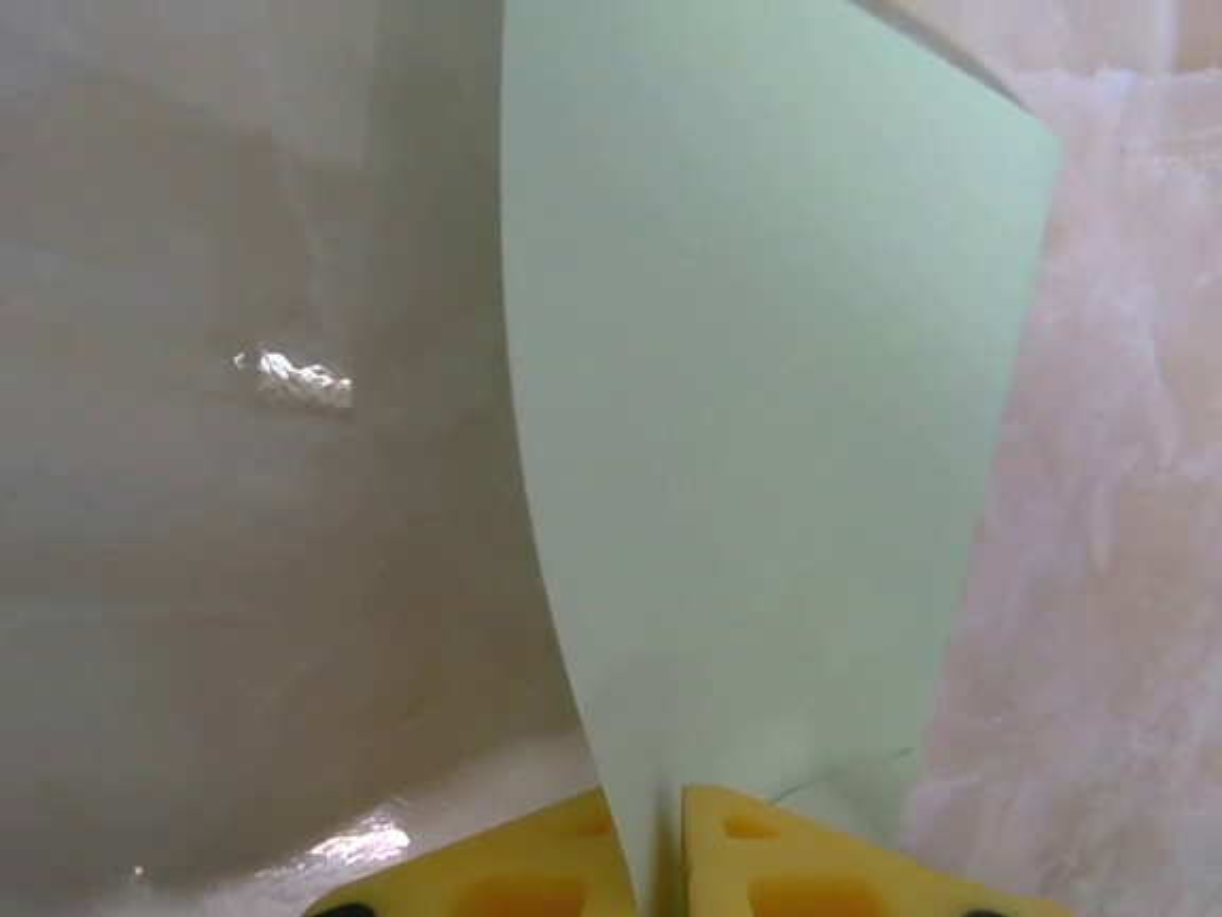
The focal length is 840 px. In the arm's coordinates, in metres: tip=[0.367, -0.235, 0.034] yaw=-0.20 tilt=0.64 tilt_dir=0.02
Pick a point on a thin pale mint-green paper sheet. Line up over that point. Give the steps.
Thin pale mint-green paper sheet: pixel (775, 217)
Going straight down, the gripper lands at: (591, 748)
Error right in the picture ≈ 0.028 m
Error up in the picture ≈ 0.064 m
Picture right, in the arm's axes = (cos(yaw), sin(yaw)) = (cos(-0.20), sin(-0.20)) = (0.980, -0.199)
Picture up, in the arm's axes = (-sin(yaw), cos(yaw)) = (0.199, 0.980)
Move = error right × picture right + error up × picture up = 0.028 × (0.980, -0.199) + 0.064 × (0.199, 0.980) = (0.040, 0.057) m
Target = tip + move = (0.367, -0.235) + (0.040, 0.057) = (0.407, -0.178) m
Length of the move = √(0.040² + 0.057²) = 0.070 m
Lined up already (within 0.02 m)? 0.070 ≥ 0.02, so no
